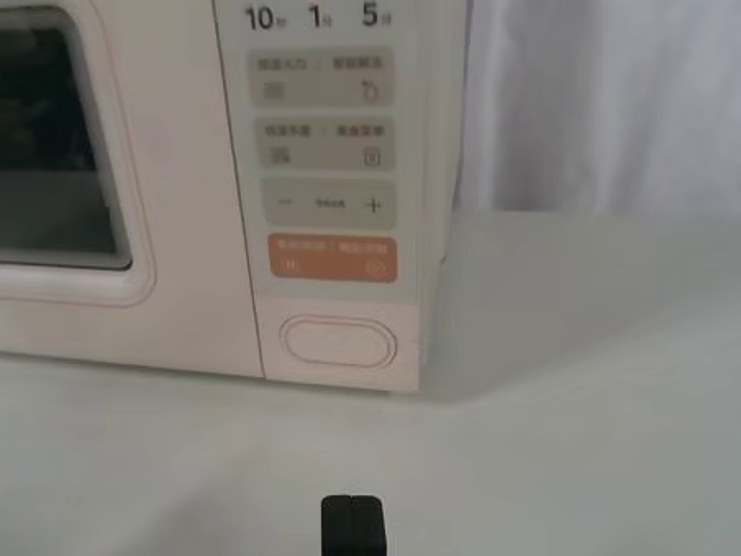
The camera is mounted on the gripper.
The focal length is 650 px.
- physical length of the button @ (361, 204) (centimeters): 5.8
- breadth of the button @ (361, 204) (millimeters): 21
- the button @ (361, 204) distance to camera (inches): 10.8
